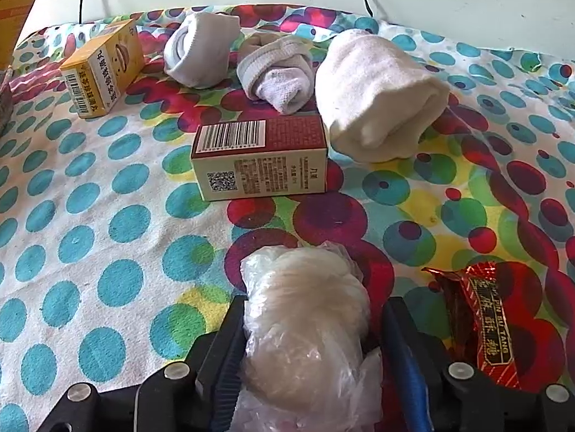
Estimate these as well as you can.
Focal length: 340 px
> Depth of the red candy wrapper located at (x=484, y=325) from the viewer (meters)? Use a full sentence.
In this image, the depth of the red candy wrapper located at (x=484, y=325) is roughly 0.105 m.
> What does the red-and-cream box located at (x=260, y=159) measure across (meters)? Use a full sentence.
The red-and-cream box located at (x=260, y=159) is roughly 0.038 m across.
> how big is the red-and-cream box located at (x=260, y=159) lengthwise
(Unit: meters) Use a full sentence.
The longest visible dimension of the red-and-cream box located at (x=260, y=159) is 0.061 m.
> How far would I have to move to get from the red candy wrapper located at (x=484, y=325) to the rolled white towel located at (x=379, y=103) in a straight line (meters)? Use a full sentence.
The actual distance between the red candy wrapper located at (x=484, y=325) and the rolled white towel located at (x=379, y=103) is close to 0.106 m.
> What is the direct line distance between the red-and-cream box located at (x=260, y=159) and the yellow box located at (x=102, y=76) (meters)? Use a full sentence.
distance from the red-and-cream box located at (x=260, y=159) to the yellow box located at (x=102, y=76) is roughly 0.171 m
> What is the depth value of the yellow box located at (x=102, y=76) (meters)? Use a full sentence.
Relative to the camera, the yellow box located at (x=102, y=76) sits at a depth of 0.205 m.
